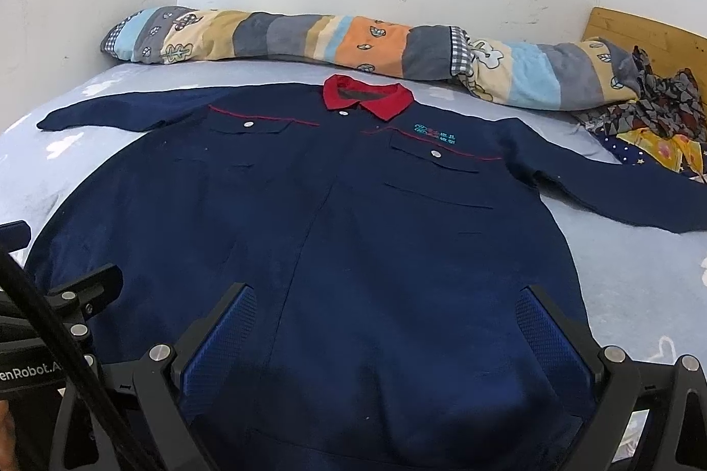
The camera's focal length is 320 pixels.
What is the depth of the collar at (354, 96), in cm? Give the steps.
Physical span ~ 16.5 cm
Opposite edges: (322, 91), (409, 105)
Span in the image = sqrt((409 - 322)**2 + (105 - 91)**2) = 88 px
Depth = focal length * physical span / span in the image = 320 * 16.5 / 88 = 60.0 cm
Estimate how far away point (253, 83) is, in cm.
64.4
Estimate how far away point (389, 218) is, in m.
0.30
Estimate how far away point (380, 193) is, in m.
0.34
